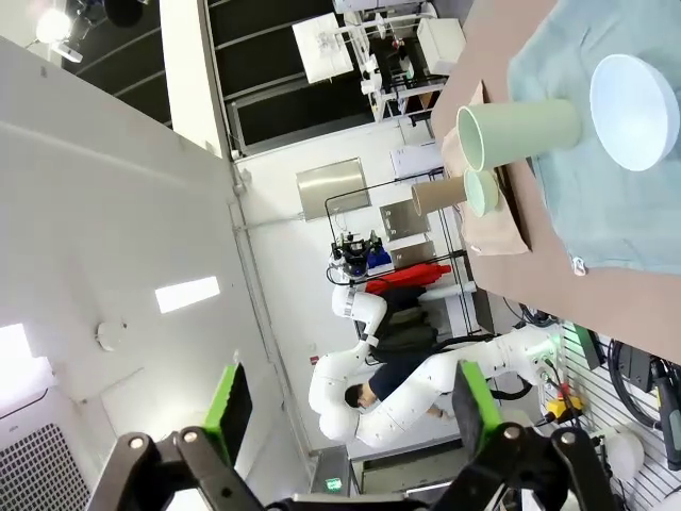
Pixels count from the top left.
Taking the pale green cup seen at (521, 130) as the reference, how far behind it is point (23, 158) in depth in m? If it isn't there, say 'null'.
roughly 0.89 m
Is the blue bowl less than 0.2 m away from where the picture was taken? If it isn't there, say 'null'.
nope
